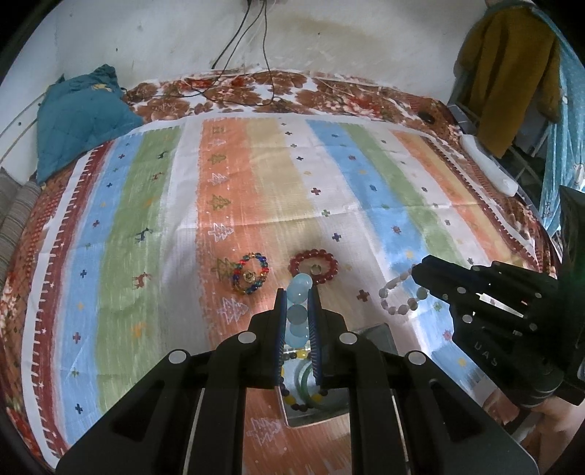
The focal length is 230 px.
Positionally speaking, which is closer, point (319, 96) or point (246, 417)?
point (246, 417)

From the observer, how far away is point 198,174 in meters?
0.418

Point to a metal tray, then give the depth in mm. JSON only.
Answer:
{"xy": [339, 404], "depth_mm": 226}

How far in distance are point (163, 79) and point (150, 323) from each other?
0.950m

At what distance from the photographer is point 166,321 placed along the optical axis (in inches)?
9.82

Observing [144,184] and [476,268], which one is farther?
[144,184]

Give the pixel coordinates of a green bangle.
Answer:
(311,387)

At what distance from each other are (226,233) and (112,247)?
21.3 cm

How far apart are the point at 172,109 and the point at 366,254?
28.75 inches

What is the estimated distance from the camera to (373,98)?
2.638ft

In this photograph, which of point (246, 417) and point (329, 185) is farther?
point (329, 185)

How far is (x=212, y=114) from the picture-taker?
57.4 cm

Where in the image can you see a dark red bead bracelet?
(313, 267)

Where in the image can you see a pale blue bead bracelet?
(301,289)

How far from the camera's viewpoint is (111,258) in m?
0.281

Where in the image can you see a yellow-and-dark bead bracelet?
(293, 398)

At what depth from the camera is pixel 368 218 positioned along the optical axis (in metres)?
0.420

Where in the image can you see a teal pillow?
(79, 113)

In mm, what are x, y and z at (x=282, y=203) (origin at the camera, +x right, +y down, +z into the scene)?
(-26, -69, 409)

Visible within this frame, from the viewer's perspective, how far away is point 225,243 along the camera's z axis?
34.0 centimetres

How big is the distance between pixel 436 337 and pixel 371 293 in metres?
0.143

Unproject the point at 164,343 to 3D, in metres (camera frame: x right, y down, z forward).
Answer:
(-0.169, 0.132, 0.231)

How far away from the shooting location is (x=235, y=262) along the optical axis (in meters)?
0.325
